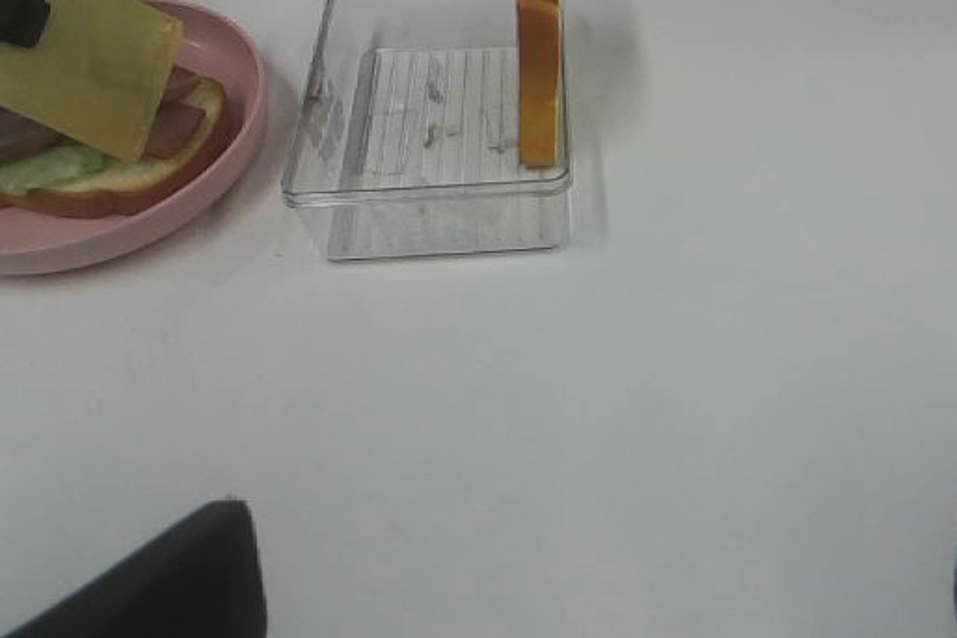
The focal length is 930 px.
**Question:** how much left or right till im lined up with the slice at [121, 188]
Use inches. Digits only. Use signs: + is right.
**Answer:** -9

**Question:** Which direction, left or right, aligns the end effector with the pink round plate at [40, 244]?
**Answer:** left

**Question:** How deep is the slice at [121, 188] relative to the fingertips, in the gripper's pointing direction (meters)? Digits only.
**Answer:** 0.36

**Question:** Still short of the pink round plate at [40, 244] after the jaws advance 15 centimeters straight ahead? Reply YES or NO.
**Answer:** YES

